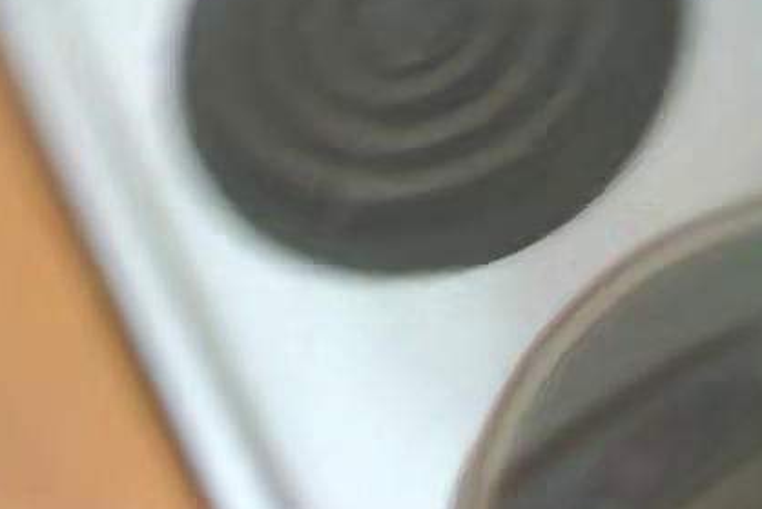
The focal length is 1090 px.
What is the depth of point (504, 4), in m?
0.43
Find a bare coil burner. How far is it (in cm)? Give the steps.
Position in the image: (431, 79)
Edges: (183, 93), (662, 93)
Apparent span = 662 − 183 = 479 px
Actual span ≈ 18.8 cm
Distance = focal length × actual span / apparent span = 1090 × 18.8 / 479 = 42.8 cm
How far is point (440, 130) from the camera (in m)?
0.42
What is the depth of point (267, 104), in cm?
43.9
